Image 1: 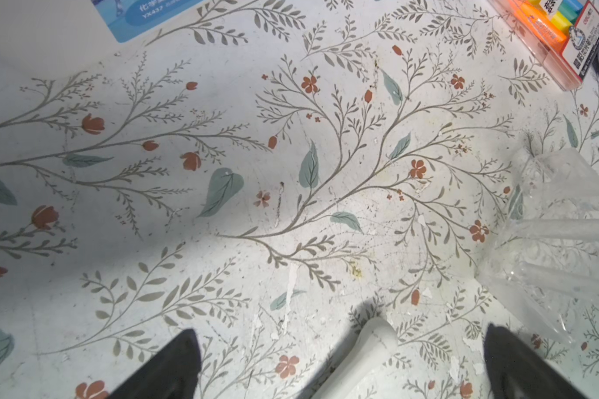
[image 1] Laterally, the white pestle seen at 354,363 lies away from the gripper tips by 0.9 centimetres right.
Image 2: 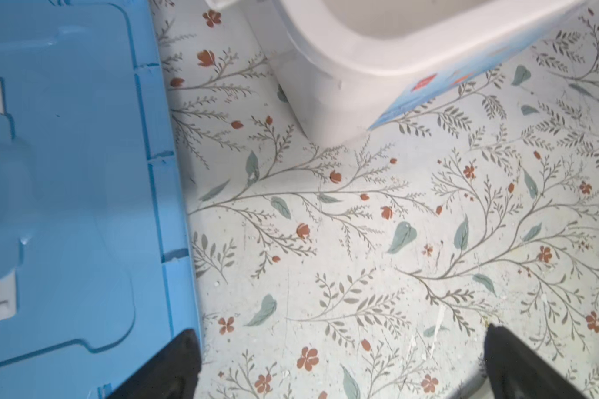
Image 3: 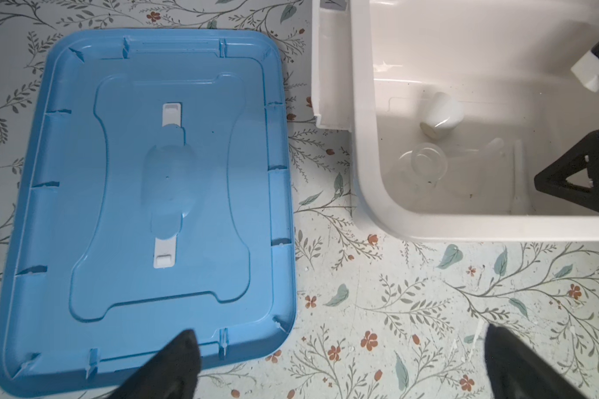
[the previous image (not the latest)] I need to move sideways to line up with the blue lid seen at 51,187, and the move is 21.3 centimetres left.
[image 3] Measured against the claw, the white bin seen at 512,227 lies right.
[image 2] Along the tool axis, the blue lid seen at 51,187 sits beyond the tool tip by 13.2 centimetres.
